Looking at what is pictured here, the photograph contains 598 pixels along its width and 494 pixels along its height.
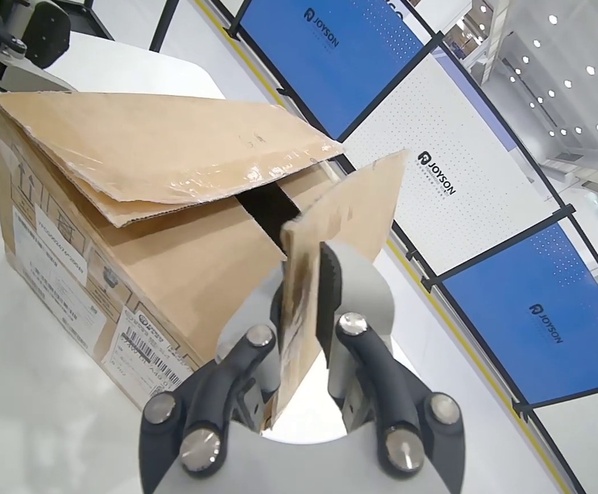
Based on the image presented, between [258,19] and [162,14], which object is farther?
[258,19]

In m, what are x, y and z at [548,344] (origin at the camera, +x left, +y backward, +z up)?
(-2.045, -2.060, -0.813)

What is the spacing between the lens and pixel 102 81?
0.45 m

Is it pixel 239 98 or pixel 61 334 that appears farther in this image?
pixel 239 98

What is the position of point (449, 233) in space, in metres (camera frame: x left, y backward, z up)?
(-1.251, -2.232, 0.081)

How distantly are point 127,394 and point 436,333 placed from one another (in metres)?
2.25

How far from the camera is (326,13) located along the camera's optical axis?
1983mm

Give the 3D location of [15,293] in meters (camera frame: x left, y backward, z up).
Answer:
(0.259, -0.248, -0.043)

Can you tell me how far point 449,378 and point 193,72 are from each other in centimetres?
222.6

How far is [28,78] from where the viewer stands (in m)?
0.19

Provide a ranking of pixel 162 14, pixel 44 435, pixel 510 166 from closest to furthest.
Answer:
pixel 44 435 < pixel 162 14 < pixel 510 166

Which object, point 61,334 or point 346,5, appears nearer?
point 61,334

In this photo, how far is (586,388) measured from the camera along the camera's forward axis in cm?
198.3

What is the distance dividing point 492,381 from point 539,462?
0.77 meters

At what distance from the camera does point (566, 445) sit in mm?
2189

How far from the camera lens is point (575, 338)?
1941mm

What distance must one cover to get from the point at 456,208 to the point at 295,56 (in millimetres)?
1806

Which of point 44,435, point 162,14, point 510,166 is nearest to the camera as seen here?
point 44,435

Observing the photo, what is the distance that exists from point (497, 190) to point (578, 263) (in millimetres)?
776

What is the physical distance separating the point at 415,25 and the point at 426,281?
1990 millimetres

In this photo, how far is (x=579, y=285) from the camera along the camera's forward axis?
183.5 cm

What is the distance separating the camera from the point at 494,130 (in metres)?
1.85

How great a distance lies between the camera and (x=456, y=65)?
6.017ft
